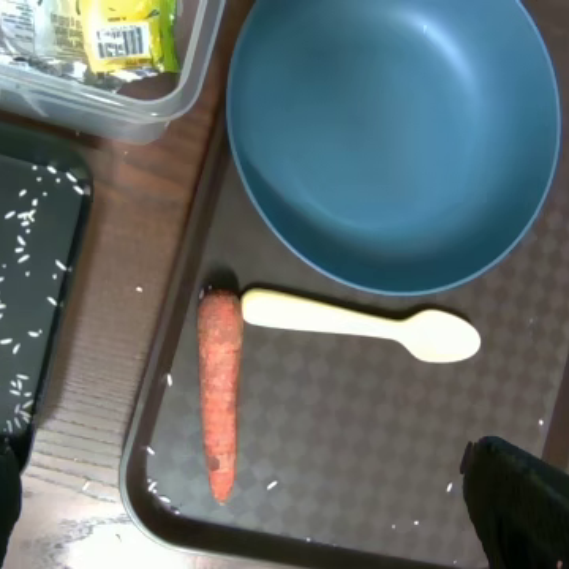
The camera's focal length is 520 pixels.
Closer to the jaws, the carrot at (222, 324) or is it the blue plate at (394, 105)? Return JSON.
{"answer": "carrot"}
What forward advance puts the fingertips level with the smooth yellow spoon, in cm? Return JSON.
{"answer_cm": 21}
What direction, left or right, puts the gripper in line with the smooth yellow spoon? Return JSON.
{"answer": "right"}
